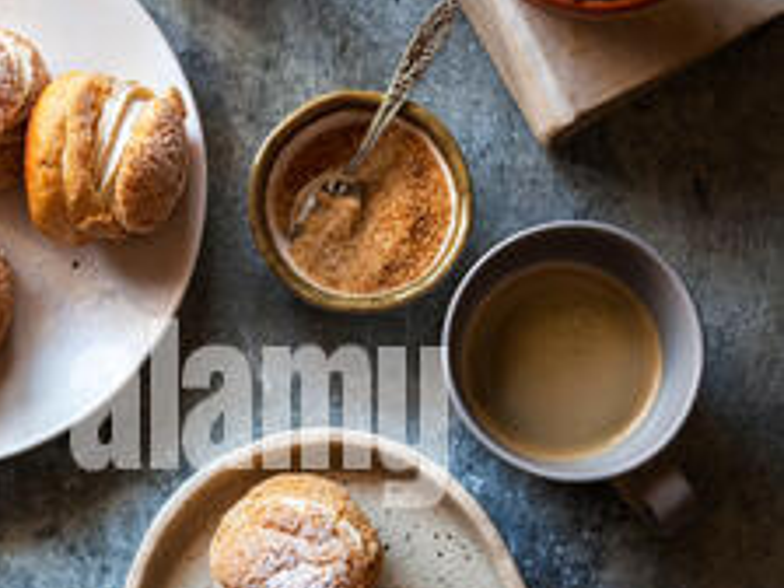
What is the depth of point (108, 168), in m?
0.711
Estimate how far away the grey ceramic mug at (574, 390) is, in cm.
72.5
